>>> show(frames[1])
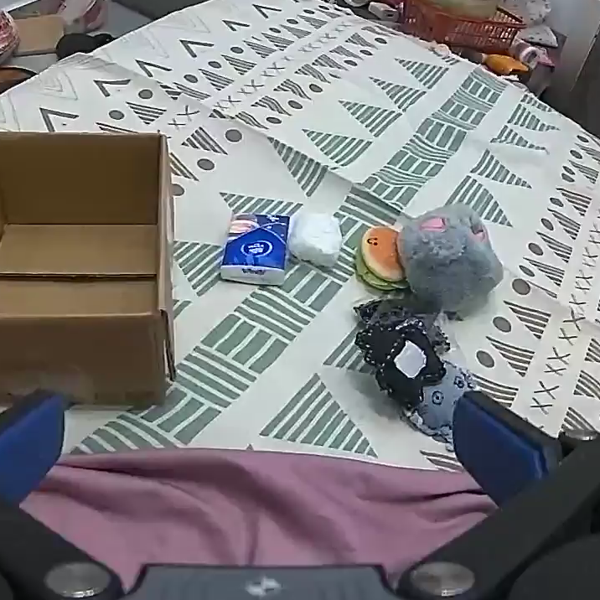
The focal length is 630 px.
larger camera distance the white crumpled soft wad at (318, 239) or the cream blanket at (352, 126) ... The cream blanket.
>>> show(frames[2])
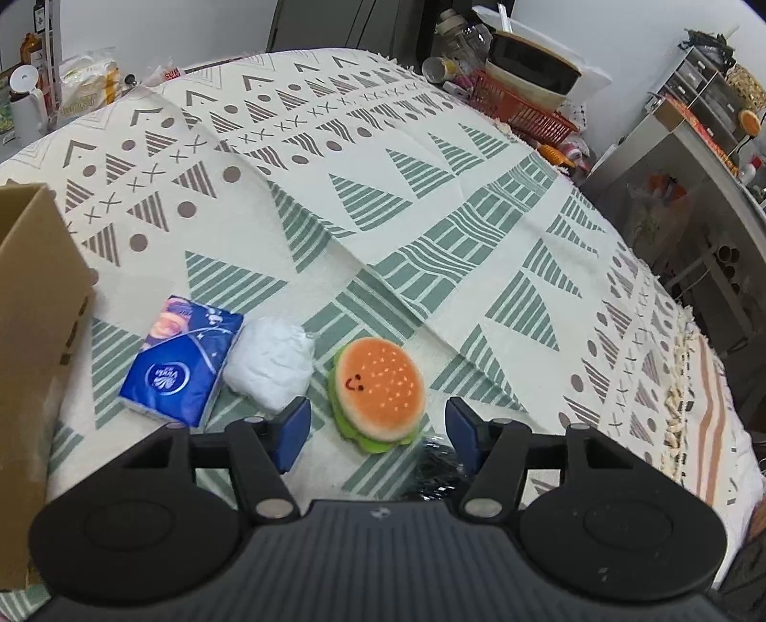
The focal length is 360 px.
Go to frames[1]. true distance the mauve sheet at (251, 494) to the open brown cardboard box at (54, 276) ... 0.238 metres.
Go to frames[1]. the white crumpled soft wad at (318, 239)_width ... 0.047 metres.
